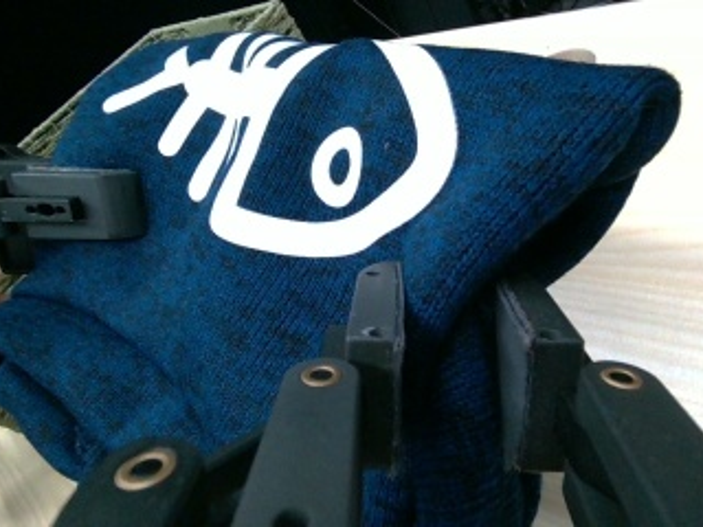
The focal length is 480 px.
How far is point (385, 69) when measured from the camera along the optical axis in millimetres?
105

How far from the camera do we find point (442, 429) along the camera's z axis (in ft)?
0.267

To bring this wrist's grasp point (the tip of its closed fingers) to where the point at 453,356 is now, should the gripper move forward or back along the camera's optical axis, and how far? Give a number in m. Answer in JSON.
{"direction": "back", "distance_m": 0.028}

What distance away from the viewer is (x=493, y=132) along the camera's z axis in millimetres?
82

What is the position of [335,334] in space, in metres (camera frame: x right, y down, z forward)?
(-0.002, 0.011, 0.077)

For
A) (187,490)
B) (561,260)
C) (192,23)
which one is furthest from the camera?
(192,23)

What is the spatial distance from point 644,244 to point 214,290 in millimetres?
221

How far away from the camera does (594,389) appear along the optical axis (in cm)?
6.0

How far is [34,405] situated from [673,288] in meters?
0.270

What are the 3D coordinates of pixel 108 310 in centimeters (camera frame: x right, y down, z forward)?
(-8.6, 1.7, 17.7)

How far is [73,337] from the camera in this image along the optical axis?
0.575ft

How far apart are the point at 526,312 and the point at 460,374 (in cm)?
1.7

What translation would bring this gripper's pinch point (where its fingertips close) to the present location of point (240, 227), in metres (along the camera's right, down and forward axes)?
(-0.048, -0.016, 0.019)

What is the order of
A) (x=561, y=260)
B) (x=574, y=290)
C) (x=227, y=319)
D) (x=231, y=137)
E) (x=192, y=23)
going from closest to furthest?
(x=561, y=260)
(x=227, y=319)
(x=231, y=137)
(x=574, y=290)
(x=192, y=23)

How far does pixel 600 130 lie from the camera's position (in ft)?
0.235

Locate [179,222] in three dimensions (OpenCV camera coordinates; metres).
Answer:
(-0.058, -0.014, 0.166)

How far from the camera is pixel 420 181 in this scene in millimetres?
91

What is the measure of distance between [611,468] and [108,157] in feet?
0.652

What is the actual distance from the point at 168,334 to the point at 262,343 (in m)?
0.046

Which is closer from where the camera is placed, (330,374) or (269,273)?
(330,374)

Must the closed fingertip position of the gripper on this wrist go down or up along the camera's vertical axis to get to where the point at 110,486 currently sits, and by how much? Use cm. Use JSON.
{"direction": "down", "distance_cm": 1.7}

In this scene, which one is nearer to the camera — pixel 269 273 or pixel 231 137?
pixel 269 273

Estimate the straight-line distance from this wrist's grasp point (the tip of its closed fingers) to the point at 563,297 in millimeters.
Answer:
163

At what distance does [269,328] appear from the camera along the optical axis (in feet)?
0.355

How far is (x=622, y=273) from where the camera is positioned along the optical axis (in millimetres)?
235

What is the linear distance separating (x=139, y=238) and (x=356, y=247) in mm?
114

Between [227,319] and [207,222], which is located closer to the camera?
[227,319]
